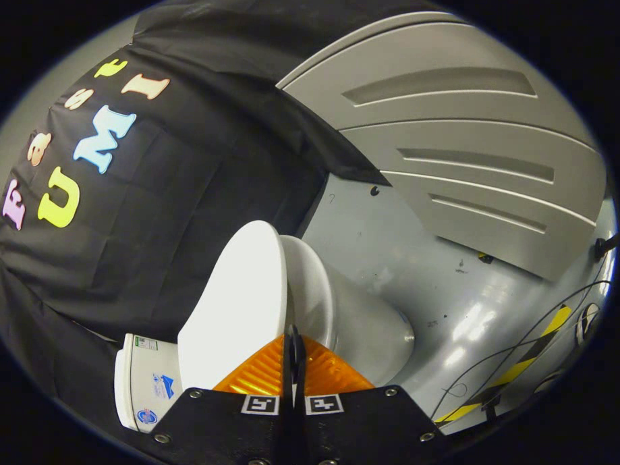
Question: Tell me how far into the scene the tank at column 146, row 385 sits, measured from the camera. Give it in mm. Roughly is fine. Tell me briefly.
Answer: Looks like 245 mm.

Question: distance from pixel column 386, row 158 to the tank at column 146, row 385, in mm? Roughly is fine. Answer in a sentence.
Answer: That's roughly 672 mm.

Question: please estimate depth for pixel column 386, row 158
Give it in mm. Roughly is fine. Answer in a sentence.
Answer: Its depth is about 319 mm.

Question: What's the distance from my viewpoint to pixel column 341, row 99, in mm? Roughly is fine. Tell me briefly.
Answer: Depth: 220 mm.

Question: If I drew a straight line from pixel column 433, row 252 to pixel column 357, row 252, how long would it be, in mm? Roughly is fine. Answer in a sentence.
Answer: It comes to 264 mm.

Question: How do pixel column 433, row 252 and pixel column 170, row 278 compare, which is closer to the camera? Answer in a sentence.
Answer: Pixel column 433, row 252 is nearer the lens.

